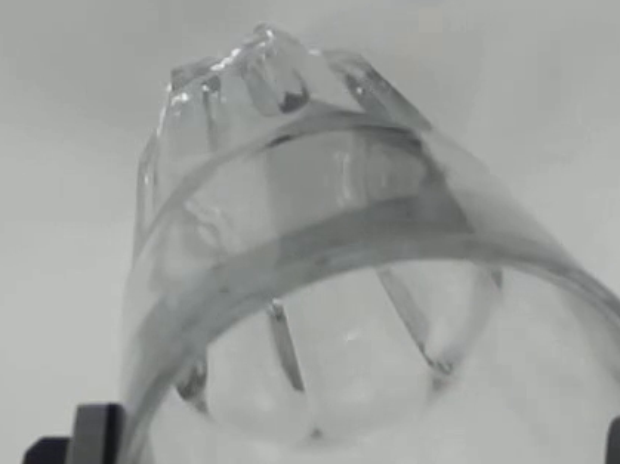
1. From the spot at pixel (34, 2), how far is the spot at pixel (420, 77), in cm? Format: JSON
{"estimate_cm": 10.1}
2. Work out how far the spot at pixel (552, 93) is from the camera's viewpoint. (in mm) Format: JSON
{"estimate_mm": 287}
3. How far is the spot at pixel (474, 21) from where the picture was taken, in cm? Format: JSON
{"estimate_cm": 27.2}
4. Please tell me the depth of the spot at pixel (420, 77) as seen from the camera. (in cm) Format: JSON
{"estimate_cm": 27.7}
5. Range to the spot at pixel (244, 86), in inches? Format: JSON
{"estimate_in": 9.9}
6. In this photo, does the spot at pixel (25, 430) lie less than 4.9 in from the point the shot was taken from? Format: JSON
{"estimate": false}
